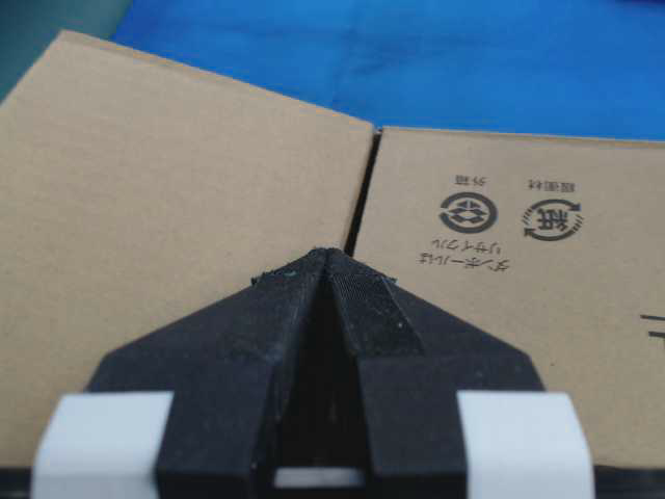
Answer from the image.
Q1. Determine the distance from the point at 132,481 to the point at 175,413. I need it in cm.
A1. 0.8

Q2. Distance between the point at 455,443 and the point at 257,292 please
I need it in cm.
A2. 5.4

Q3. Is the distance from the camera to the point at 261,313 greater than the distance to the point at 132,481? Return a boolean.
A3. true

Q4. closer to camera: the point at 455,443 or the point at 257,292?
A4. point at 455,443

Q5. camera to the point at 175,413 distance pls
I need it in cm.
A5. 6.9

